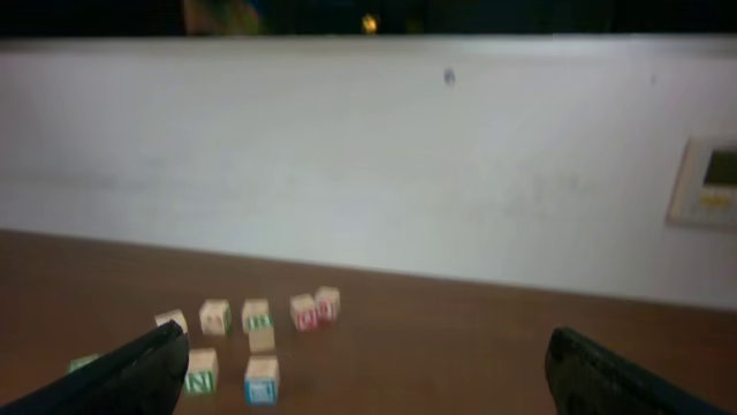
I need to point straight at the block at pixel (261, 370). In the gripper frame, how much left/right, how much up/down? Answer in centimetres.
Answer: The gripper should go 10.9 cm to the left and 24.5 cm down.
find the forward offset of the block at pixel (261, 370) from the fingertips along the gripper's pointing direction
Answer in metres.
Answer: About 0.209 m along the axis.
